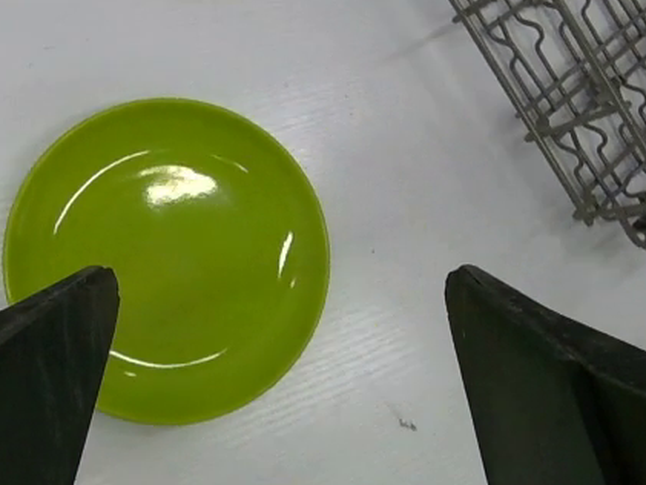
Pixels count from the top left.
3D distance between point (x=468, y=57) and point (x=454, y=186) (mm):
85
point (x=468, y=57) depth value (mm):
376
distance from camera to point (x=629, y=8) (mm):
443
direct distance point (x=408, y=320)–point (x=582, y=280) (mm):
137
dist point (x=121, y=399) to point (x=629, y=8) (mm):
438
